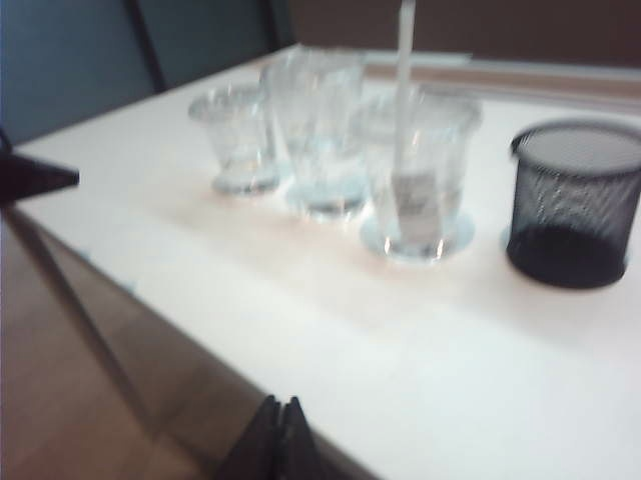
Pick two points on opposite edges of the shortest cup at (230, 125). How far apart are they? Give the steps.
Physical size ≈ 12.1 cm
Opposite edges: (223, 87), (243, 194)
Size in pixels = √((243 − 223)² + (194 − 87)²) = 109 px
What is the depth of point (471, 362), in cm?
29.0
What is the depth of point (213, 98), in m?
0.498
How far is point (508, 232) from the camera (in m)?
0.399
